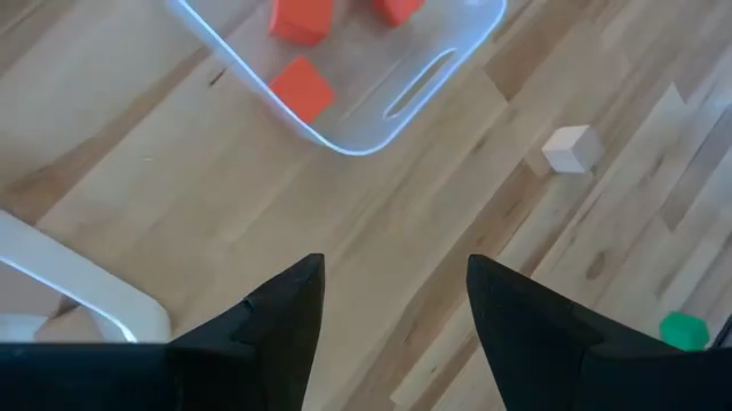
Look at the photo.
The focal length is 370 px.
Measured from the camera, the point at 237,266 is 24.6 cm away.
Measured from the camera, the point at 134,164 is 21.7 cm away.
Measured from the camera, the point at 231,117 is 23.3 cm away.
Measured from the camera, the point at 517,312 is 8.0 cm away.
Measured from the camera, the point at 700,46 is 39.5 cm away.
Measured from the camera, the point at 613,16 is 34.4 cm away.
